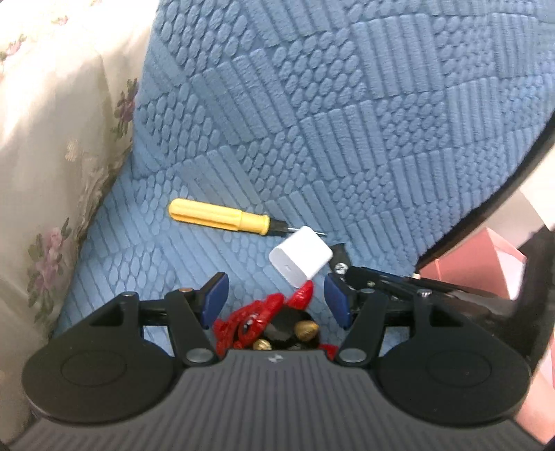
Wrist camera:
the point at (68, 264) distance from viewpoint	15 cm.
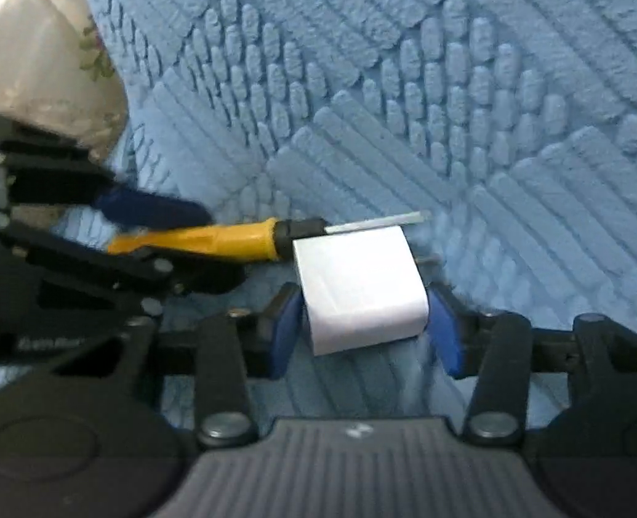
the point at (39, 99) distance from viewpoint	23 cm.
